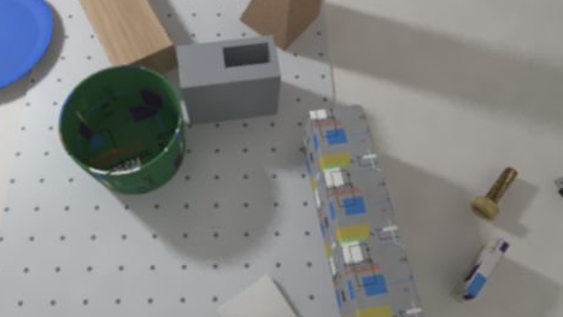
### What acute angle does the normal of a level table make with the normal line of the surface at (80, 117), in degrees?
Approximately 86°

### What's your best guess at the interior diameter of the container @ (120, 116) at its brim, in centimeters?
Approximately 9.9 cm

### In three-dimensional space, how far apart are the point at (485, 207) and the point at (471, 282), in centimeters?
Approximately 7.3 cm

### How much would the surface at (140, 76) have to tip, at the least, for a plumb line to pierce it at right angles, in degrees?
Approximately 87°

